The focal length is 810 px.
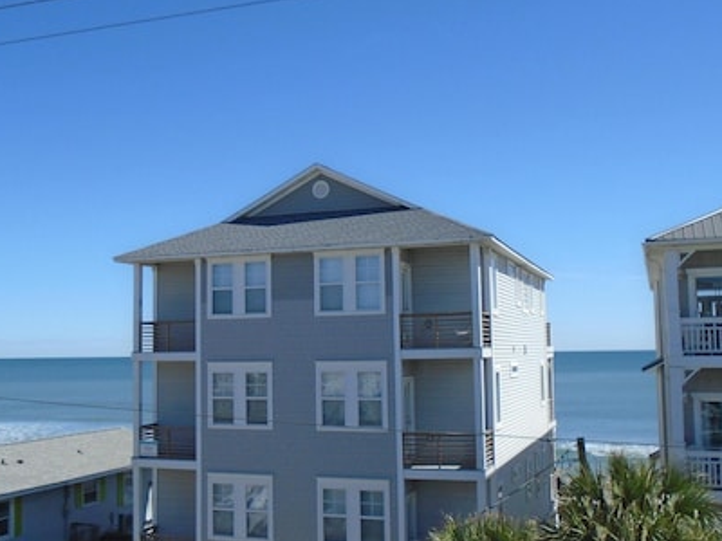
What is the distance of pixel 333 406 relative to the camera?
795 inches

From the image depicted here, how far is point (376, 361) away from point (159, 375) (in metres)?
6.74

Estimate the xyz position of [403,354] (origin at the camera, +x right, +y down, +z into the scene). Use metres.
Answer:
(1.02, 2.04, 19.73)

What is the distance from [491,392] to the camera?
67.8ft

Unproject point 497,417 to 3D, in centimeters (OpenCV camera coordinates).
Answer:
(354, 385, 2133)

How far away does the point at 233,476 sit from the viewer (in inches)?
813

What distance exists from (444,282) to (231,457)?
23.3 feet

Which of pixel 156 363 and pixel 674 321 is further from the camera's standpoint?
pixel 156 363

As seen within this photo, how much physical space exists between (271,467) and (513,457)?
6981 mm

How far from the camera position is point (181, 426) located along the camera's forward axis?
22185mm

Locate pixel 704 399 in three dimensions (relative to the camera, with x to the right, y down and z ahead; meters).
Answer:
(7.88, 2.97, 19.00)

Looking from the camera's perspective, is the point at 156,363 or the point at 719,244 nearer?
the point at 719,244

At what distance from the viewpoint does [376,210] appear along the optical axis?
72.4ft

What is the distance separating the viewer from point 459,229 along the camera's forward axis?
64.3 feet

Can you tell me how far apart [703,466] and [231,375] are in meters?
11.3

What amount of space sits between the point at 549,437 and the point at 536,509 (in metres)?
3.42

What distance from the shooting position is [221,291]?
847 inches

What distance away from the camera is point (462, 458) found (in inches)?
773

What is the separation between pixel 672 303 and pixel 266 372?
9.85 meters

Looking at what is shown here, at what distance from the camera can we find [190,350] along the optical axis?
21979 mm
